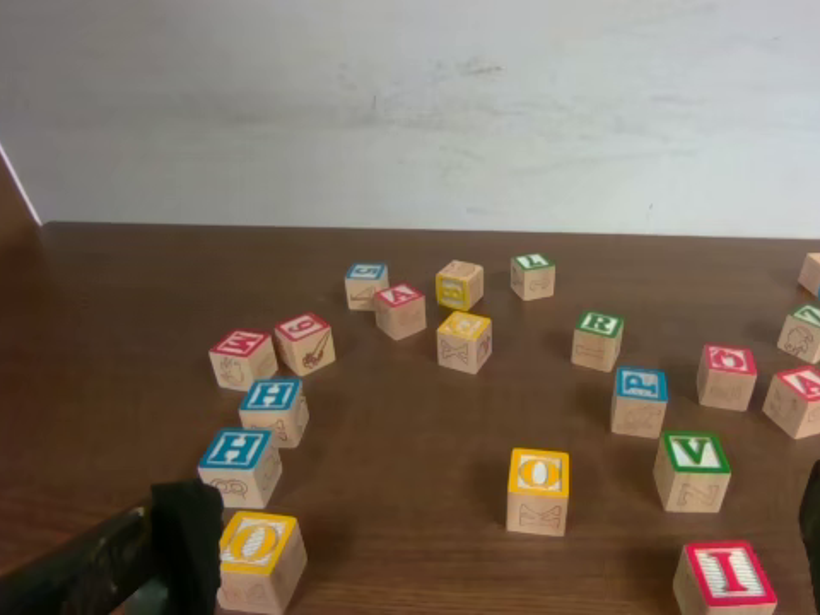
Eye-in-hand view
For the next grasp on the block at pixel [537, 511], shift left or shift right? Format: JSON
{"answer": "right"}
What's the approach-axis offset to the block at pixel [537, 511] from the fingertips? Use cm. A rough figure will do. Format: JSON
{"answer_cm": 14}
